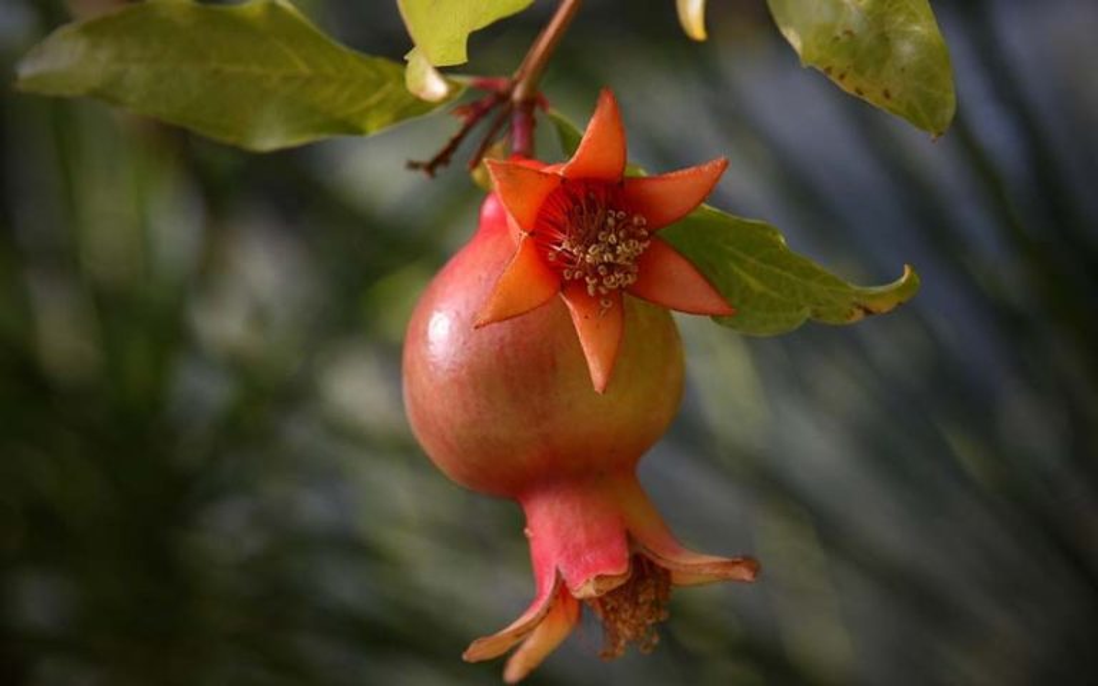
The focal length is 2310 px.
**How long is the orange-red petal located at column 674, row 549 from one end to the other? (in inches) Leave out the unit.**
0.8

**Is the unripe pomegranate located at column 566, row 385 the larger one, or is the green leaf located at column 764, row 269?**
unripe pomegranate

**What's the minimum gripper opening that fits around the unripe pomegranate located at column 566, row 385? (in inches) Leave out the unit.**
1.4

**Tell me the distance between the camera and the flower stamen cluster located at column 592, row 239. (in inches) Leave out the unit.**
11.2

**Tell me how wide the green leaf located at column 764, row 269 is. (in inches) Leave out the unit.**
0.5

**What's the real length of the pomegranate flower located at column 599, row 239, longest dimension? (in inches) Leave out the unit.**
1.5

